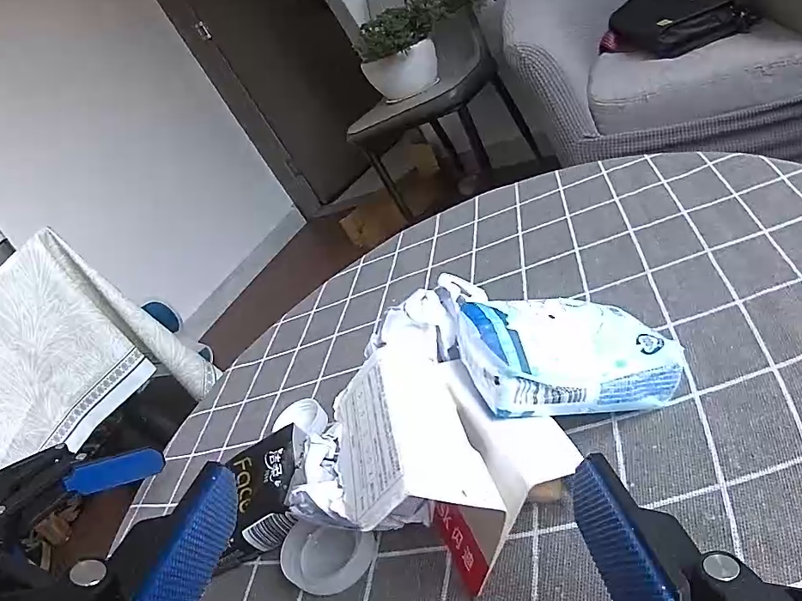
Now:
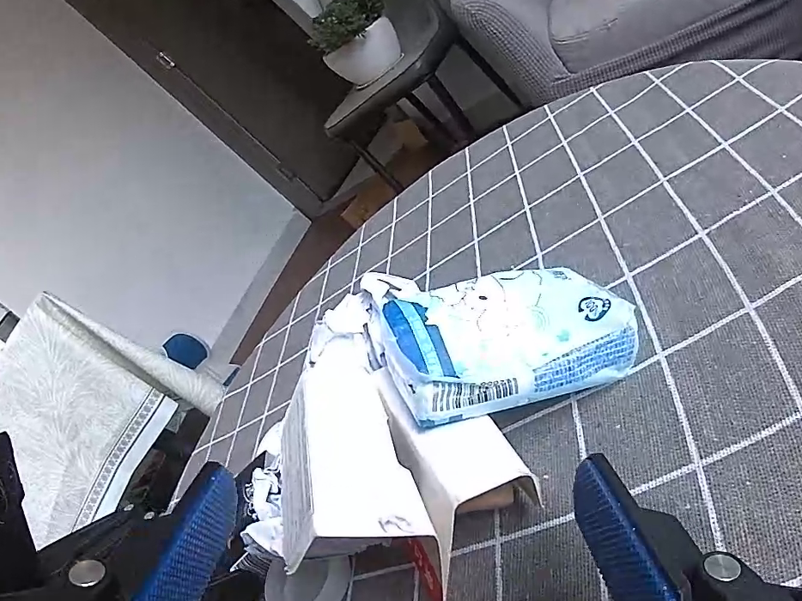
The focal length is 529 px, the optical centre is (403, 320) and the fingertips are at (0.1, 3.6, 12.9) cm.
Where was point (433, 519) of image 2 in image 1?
[503, 498]
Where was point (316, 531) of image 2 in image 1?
[408, 491]
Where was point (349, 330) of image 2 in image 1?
[424, 321]
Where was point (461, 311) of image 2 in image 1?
[536, 323]
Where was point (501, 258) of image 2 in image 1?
[548, 289]
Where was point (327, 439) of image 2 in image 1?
[401, 411]
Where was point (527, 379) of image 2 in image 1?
[595, 390]
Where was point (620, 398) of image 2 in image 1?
[657, 424]
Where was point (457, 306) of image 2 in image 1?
[532, 318]
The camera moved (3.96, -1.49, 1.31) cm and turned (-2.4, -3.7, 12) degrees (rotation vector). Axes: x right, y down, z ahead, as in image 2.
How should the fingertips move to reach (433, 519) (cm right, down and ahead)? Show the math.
In image 1: (503, 498)
Lens distortion: small
Corrected for the turn = (503, 498) rotated by (2.4, 3.7, -12) degrees = (570, 448)
Disparity in x = 570 - 433 = 137 px
Pixels from centre = 570 - 403 = 167 px
Depth = (focal length * move right - pixels from centre * move ahead) / disparity = (529 * 3.96 - 167 * 1.31) / 137 = (2094.84 - 218.77) / 137 = 1876.07 / 137 = 13.7 cm
Right of the camera: about 0.8 cm
Down from the camera: about 5.4 cm
From the fingertips = (right, down, depth) - fingertips = (0.8, 5.4, 13.7) - (0.1, 3.6, 12.9) = (0.7, 1.8, 0.8) cm
Between the fingers? no
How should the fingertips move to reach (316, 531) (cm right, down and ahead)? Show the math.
In image 1: (408, 491)
Lens distortion: small
Corrected for the turn = (408, 491) rotated by (2.4, 3.7, -12) degrees = (475, 459)
Disparity in x = 475 - 316 = 159 px
Pixels from centre = 475 - 403 = 72 px
Depth = (focal length * move right - pixels from centre * move ahead) / disparity = (529 * 3.96 - 72 * 1.31) / 159 = (2094.84 - 94.32) / 159 = 2000.52 / 159 = 12.6 cm
Right of the camera: about -2.2 cm
Down from the camera: about 5.4 cm
From the fingertips = (right, down, depth) - fingertips = (-2.2, 5.4, 12.6) - (0.1, 3.6, 12.9) = (-2.3, 1.8, -0.3) cm
Between the fingers? maybe
